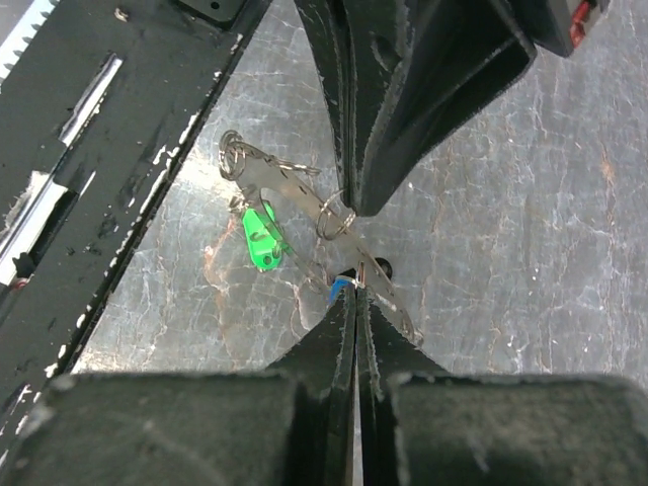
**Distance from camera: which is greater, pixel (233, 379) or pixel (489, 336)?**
Pixel (489, 336).

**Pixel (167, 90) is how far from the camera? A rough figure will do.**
322 mm.

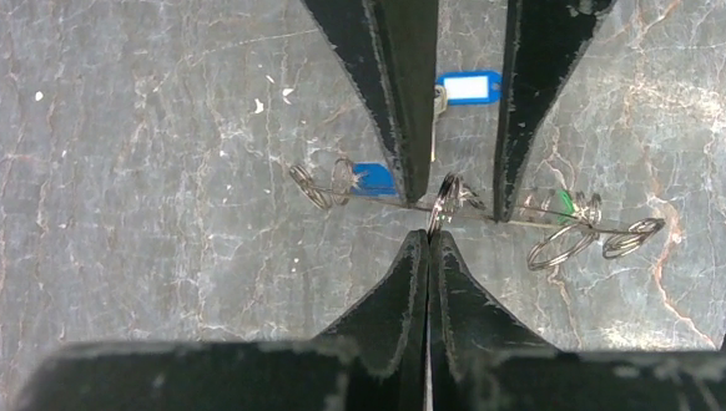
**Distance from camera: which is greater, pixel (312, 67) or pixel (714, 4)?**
Pixel (312, 67).

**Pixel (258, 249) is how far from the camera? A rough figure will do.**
418 mm.

